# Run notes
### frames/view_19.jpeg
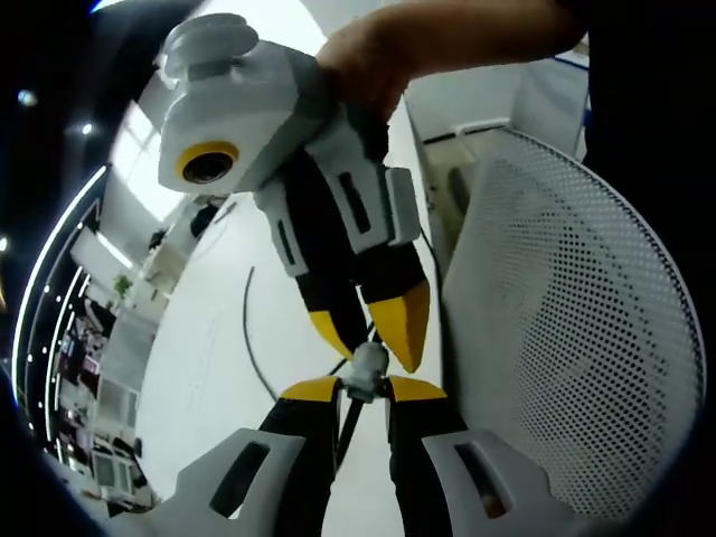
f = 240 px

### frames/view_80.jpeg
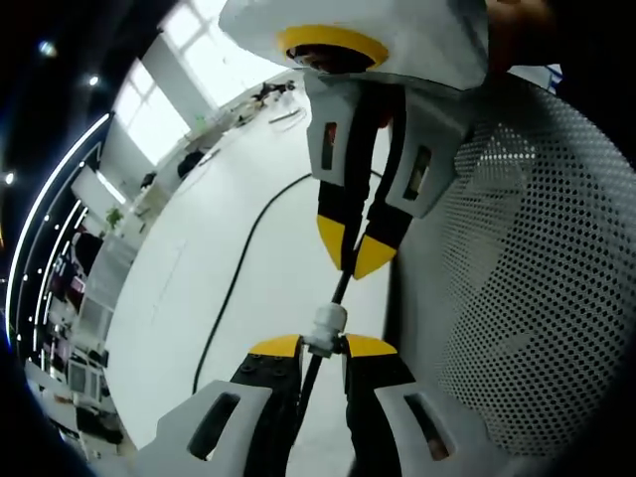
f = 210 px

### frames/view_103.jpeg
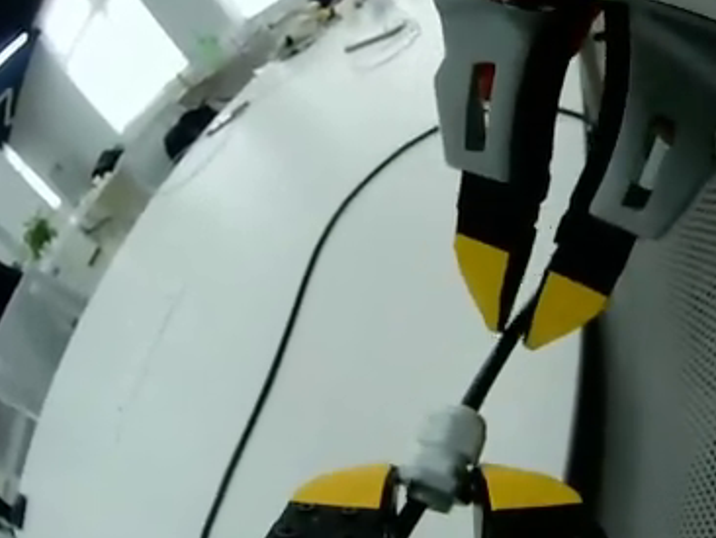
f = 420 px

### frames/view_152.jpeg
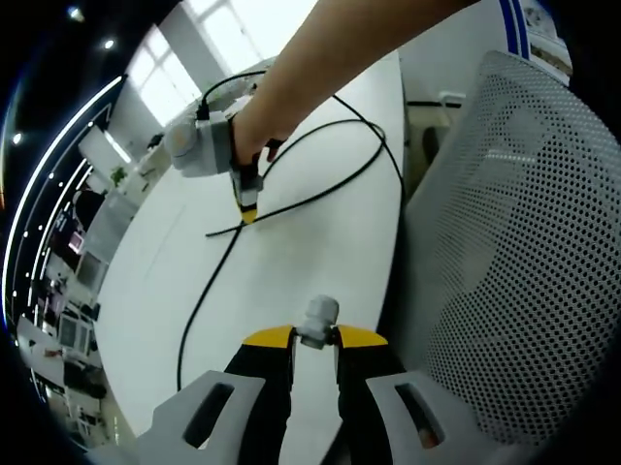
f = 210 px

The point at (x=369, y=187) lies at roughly 31.5 centimeters from the camera.
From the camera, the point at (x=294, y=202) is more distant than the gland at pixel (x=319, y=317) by 24.6 centimeters.
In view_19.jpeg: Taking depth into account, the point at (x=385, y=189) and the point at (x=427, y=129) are 226.8 centimeters apart.
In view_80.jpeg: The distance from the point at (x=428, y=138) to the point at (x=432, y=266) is 20.3 centimeters.
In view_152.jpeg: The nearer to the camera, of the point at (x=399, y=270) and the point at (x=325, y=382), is the point at (x=325, y=382).
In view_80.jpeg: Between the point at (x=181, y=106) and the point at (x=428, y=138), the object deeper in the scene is the point at (x=181, y=106).
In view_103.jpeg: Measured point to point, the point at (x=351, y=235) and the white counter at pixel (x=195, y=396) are 25.8 centimeters apart.
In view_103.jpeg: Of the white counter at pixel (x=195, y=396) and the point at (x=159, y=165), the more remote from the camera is the point at (x=159, y=165).
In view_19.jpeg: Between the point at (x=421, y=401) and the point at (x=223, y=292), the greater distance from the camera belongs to the point at (x=223, y=292).
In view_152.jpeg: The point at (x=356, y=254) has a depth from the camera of 26.2 centimeters.
